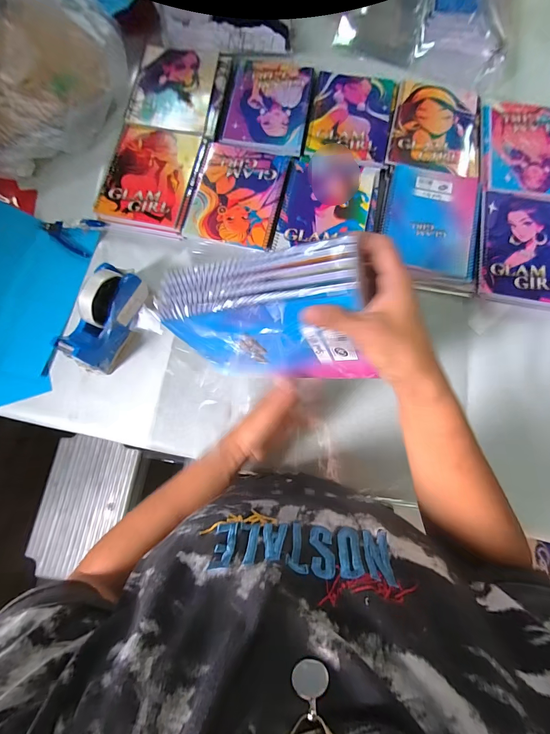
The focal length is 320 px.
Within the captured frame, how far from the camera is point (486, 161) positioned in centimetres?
58.2

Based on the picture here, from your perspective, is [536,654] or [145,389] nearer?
[536,654]

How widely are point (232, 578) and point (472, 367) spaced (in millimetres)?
489

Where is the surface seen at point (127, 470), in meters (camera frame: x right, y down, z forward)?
(-0.416, 0.290, 0.894)

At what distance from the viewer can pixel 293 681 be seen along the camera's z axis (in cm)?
15.3

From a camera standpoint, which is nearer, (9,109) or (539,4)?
(9,109)

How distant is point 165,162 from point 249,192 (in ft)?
0.553

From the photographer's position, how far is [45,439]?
1.146m

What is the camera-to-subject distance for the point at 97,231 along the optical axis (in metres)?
0.582

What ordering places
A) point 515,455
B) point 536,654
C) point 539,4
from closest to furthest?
1. point 536,654
2. point 515,455
3. point 539,4

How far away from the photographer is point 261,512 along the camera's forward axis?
0.277m

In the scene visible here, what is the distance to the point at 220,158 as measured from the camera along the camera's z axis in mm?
580

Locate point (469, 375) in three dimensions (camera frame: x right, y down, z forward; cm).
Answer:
(31.6, 1.4, 51.6)

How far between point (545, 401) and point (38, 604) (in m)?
0.682

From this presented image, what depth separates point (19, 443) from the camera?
1.075 meters

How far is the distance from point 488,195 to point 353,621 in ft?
2.226

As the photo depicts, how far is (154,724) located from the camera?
0.137 meters

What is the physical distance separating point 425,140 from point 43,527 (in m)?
1.258

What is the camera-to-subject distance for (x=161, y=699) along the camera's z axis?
0.146m

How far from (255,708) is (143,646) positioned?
2.64 inches

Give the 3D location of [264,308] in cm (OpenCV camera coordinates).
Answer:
(-0.9, -5.1, 27.3)

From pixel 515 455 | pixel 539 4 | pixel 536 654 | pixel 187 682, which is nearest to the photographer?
pixel 187 682

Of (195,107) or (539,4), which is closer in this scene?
(195,107)
